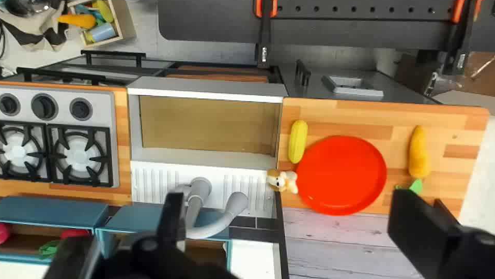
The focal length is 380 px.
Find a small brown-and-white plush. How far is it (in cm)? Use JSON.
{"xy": [280, 179], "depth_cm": 80.0}
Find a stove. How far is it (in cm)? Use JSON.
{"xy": [51, 125], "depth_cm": 85.4}
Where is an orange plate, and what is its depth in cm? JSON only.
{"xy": [342, 172], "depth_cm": 79.0}
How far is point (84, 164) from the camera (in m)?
0.882
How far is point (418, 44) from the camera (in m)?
0.689
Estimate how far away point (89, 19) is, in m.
1.280
